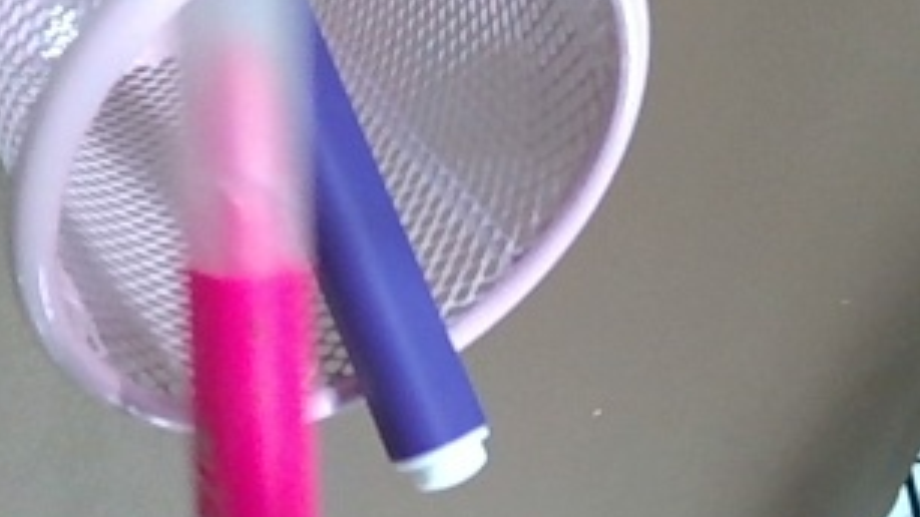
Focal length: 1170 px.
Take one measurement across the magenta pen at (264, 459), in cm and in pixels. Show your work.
True size ≈ 1.4 cm
Opposite edges: (197, 461), (314, 458)
Size in the image = √((314 - 197)² + (461 - 458)²) = 117 px
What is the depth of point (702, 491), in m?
0.558
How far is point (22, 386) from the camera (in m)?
0.286
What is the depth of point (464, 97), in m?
0.196
